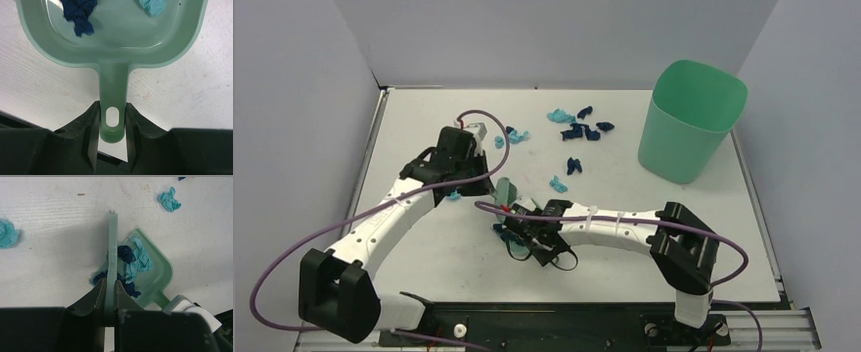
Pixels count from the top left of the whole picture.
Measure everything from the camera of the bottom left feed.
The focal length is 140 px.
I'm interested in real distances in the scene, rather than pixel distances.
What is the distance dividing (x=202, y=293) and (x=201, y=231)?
167mm

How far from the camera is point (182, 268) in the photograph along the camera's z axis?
0.341 meters

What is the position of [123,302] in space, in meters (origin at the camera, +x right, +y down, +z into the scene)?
(0.004, 0.021, 0.084)

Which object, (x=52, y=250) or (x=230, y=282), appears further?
(x=230, y=282)

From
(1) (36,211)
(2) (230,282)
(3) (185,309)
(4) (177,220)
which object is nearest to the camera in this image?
(3) (185,309)

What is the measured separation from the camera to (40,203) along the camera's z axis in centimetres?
22.6

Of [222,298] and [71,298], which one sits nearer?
[71,298]

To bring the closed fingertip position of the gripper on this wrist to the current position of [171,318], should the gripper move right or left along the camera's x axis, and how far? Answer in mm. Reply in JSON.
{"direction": "right", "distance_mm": 18}

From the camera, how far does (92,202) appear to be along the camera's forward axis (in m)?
0.247

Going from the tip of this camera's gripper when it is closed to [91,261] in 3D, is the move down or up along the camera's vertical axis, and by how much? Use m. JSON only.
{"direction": "up", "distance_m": 0.025}

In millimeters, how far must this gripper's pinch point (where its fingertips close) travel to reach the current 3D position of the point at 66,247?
143

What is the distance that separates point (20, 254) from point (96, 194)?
0.537 feet

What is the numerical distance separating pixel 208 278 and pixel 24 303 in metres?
0.429

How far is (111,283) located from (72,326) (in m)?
0.085

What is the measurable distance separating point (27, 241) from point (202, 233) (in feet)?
1.190

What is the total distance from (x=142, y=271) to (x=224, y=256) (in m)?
0.243

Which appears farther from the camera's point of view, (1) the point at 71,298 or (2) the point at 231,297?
(2) the point at 231,297

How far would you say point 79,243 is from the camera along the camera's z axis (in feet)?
0.849

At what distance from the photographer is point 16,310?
0.112 feet

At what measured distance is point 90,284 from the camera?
0.931 ft

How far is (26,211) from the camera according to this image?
0.731 feet

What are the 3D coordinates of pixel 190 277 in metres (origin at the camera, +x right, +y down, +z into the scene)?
(0.186, 0.029, 0.355)

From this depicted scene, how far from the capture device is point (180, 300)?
156 mm

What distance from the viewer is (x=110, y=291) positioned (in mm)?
108

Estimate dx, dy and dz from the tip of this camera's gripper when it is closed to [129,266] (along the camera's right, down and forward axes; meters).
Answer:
(0.033, -0.017, 0.133)

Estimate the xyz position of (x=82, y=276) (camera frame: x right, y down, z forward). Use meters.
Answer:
(-0.064, 0.019, 0.275)

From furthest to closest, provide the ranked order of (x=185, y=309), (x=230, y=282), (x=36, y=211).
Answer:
(x=230, y=282) > (x=36, y=211) > (x=185, y=309)
